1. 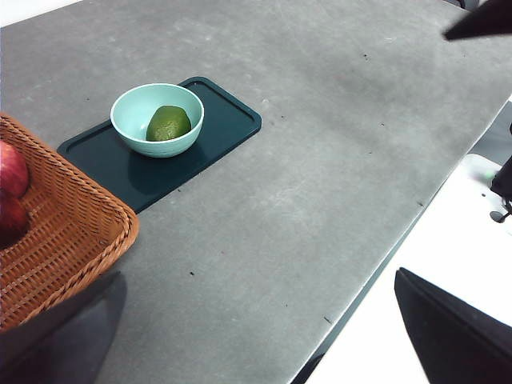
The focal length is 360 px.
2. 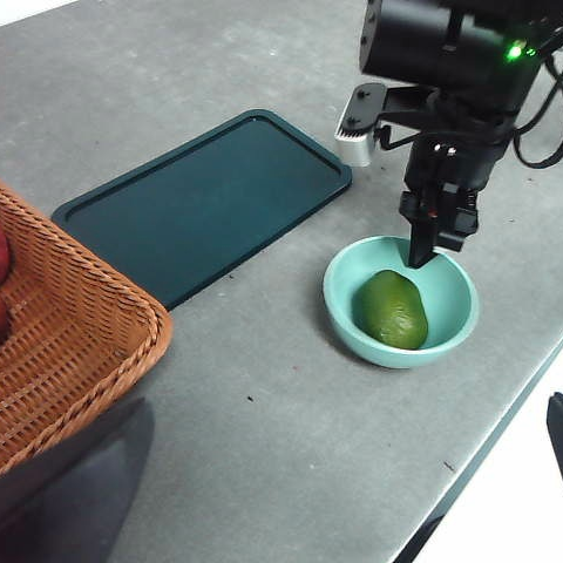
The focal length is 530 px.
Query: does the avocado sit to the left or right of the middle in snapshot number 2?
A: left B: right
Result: B
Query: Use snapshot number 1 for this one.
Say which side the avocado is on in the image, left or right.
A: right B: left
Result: B
